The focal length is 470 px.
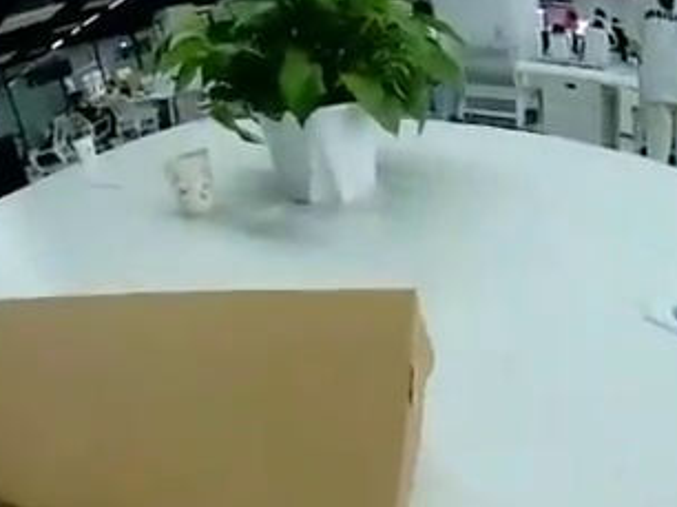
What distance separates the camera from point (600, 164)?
0.73m

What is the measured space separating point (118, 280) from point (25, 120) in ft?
19.61

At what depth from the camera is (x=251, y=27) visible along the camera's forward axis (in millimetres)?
494

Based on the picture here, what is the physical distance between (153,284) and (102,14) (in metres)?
6.37

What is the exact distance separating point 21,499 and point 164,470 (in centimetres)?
4.4

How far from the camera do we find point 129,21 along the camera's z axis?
532.6 cm

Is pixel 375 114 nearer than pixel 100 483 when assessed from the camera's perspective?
No

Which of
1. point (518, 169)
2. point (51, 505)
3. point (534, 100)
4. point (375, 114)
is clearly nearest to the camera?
point (51, 505)

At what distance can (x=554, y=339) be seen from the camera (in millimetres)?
317

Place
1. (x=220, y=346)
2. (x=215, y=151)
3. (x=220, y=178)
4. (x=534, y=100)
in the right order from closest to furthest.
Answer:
(x=220, y=346) → (x=220, y=178) → (x=215, y=151) → (x=534, y=100)

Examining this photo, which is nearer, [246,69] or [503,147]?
[246,69]

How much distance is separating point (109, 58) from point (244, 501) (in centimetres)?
657.3

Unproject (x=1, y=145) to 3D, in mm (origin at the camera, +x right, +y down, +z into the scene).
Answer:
(-1802, -701, 2069)

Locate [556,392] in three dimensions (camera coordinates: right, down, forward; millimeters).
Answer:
(144, 80, 269)

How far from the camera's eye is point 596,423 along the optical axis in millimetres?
241

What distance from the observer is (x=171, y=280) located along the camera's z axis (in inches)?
18.02

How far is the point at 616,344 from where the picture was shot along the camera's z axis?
0.31 metres

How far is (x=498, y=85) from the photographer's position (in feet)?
9.55

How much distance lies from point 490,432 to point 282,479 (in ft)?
0.60

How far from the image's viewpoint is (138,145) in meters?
1.43

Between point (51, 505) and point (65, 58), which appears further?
point (65, 58)

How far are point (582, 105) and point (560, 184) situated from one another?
8.155 ft

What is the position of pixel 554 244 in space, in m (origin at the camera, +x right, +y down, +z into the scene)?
(0.228, -0.018, 0.457)
